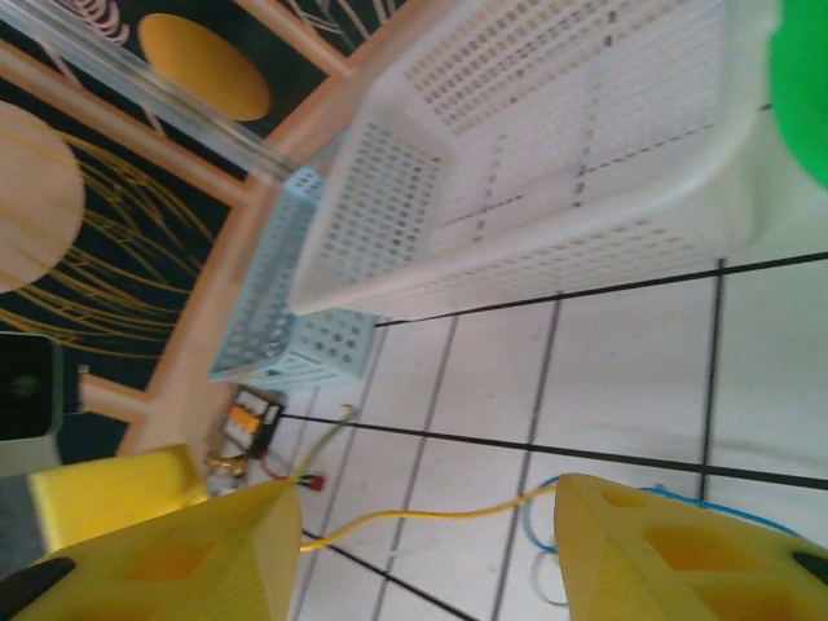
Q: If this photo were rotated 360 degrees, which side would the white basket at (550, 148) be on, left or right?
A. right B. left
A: A.
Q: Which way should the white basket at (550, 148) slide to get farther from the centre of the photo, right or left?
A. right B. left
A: A.
